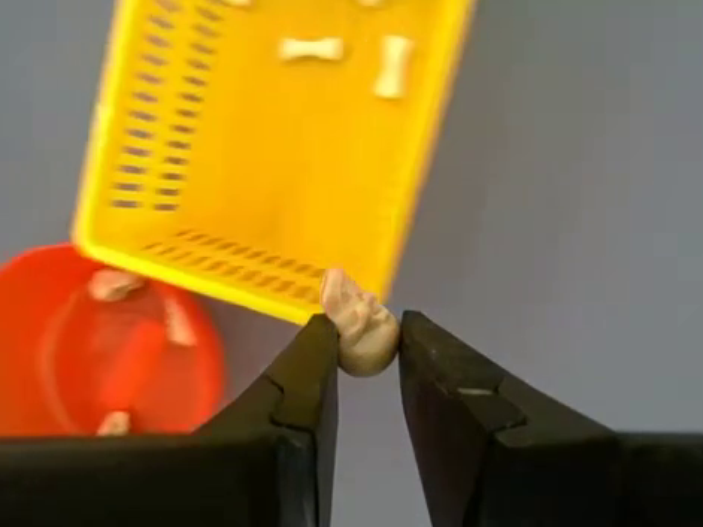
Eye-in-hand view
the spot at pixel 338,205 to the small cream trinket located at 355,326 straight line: 117 mm
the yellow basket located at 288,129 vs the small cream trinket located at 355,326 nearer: The small cream trinket
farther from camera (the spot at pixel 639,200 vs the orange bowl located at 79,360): The orange bowl located at 79,360
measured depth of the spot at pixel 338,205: 211 mm
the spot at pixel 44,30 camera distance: 229 mm
